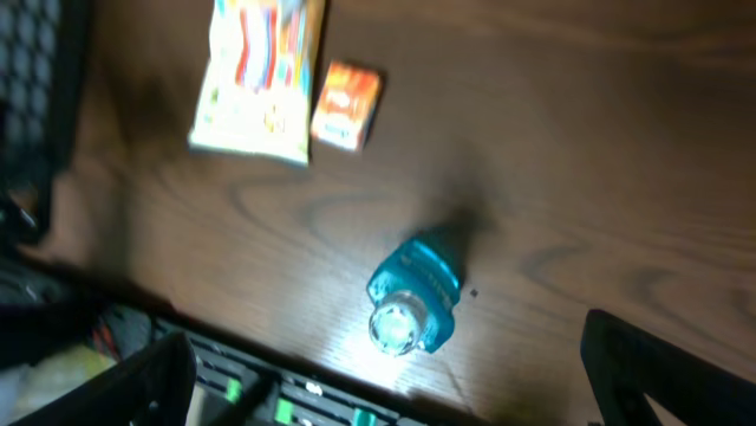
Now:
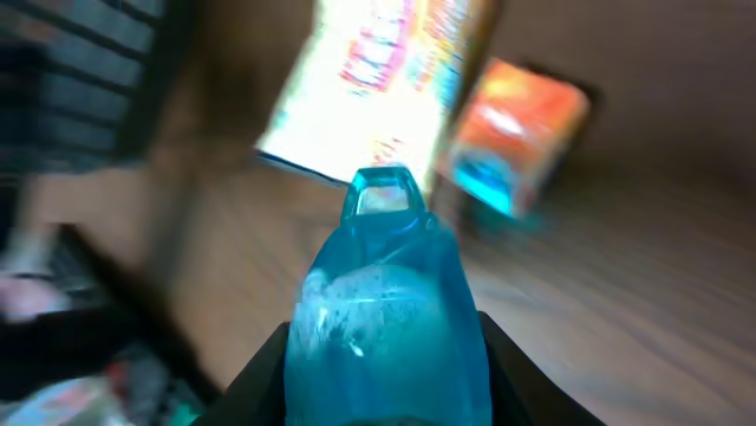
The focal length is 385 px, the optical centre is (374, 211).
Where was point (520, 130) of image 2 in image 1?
[349, 102]
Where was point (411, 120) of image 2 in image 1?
[288, 105]
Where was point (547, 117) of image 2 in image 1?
[361, 92]
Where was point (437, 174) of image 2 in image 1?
[310, 135]
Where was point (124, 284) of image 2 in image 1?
[78, 277]
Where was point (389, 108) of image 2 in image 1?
[272, 100]
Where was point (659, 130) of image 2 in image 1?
[417, 91]
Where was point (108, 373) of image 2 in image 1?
[97, 337]
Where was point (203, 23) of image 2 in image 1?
[94, 48]
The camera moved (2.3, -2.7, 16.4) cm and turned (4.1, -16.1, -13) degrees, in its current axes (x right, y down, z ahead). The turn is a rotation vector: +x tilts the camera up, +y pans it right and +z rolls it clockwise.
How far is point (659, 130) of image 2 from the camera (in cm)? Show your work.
Match in image 1: (417, 91)
Lens distortion: small
Without the rotation = (417, 91) rotated by (-4.1, 16.1, 13) degrees = (556, 138)
Parallax in x = 556 - 659 = -103 px
Pixels from centre = 556 - 374 = 182 px
Depth = (focal length × move right - pixels from centre × move ahead) / parallax = (385 × 2.3 - 182 × 16.4) / (-103) = (885.5 - 2984.8) / (-103) = -2099.3 / (-103) = 20.4 cm
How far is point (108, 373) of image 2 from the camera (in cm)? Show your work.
Match in image 1: (97, 337)
Lens distortion: small
Without the rotation = (97, 337) rotated by (-4.1, 16.1, 13) degrees = (212, 300)
Parallax in x = 212 - 108 = 104 px
Pixels from centre = 212 - 374 = -162 px
Depth = (focal length × move right - pixels from centre × move ahead) / parallax = (385 × 2.3 - (-162) × 16.4) / 104 = (885.5 - (-2656.8)) / 104 = 3542.3 / 104 = 34.1 cm
